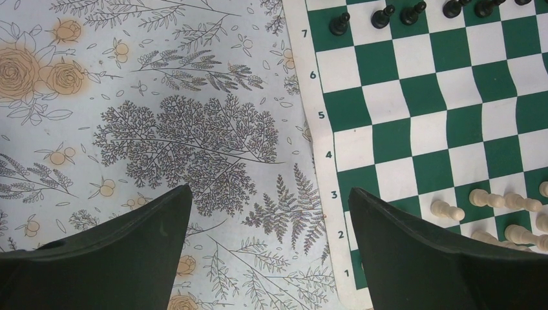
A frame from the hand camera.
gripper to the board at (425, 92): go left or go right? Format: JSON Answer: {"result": "right"}
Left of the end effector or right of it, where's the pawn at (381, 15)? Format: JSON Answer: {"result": "right"}
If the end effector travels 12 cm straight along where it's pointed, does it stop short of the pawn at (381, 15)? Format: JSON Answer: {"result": true}
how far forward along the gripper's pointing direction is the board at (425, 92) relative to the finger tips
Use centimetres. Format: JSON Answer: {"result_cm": 13.1}
